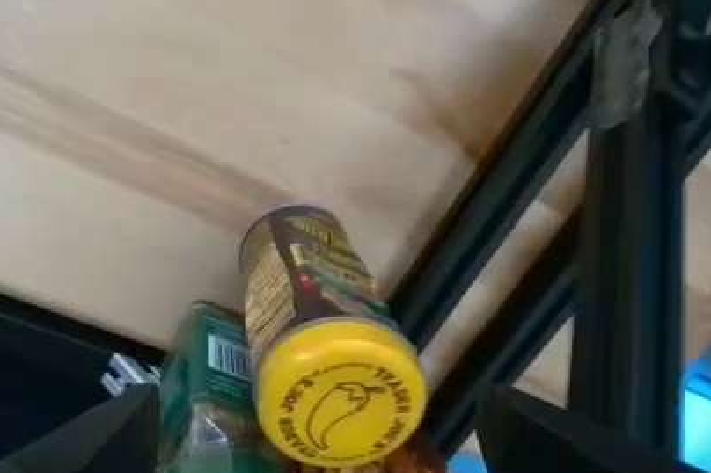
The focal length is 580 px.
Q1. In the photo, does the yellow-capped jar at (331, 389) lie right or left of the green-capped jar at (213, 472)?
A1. right

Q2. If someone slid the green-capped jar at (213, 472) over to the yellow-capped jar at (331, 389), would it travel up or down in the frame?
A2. up

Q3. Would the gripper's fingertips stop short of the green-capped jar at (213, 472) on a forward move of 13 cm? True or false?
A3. false

